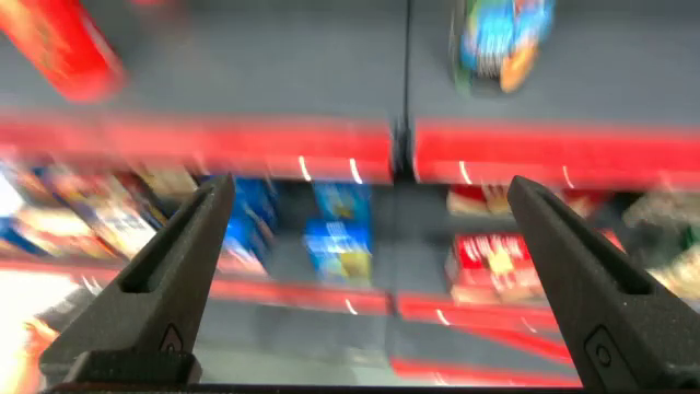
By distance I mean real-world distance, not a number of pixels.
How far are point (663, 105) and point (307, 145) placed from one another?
0.285 meters

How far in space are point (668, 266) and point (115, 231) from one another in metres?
0.897

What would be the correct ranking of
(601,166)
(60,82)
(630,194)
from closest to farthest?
1. (601,166)
2. (60,82)
3. (630,194)

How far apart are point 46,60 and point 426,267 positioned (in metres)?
0.613

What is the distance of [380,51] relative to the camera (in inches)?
13.83

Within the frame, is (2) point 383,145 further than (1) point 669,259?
No

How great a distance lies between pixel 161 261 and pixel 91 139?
318 mm

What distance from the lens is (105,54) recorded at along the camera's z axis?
1.138ft

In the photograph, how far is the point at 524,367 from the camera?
93.6cm

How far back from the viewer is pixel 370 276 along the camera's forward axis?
2.223ft

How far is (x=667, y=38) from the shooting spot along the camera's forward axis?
325 mm

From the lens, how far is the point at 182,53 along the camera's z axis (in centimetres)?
38.0

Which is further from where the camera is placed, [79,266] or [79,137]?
[79,266]

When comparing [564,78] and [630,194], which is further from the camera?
[630,194]

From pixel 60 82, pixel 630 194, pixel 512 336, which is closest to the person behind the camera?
pixel 60 82

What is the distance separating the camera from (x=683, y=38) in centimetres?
32.3

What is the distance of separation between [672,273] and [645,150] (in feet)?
1.282

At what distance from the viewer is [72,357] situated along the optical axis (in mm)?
62

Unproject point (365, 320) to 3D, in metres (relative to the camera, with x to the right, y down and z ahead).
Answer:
(0.049, 0.354, 1.018)

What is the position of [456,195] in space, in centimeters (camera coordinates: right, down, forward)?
(21.2, -0.1, 70.1)

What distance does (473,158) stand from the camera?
11.53 inches

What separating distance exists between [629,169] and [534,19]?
141 millimetres

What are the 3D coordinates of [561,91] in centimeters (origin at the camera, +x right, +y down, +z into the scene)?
(17.9, -8.8, 29.8)
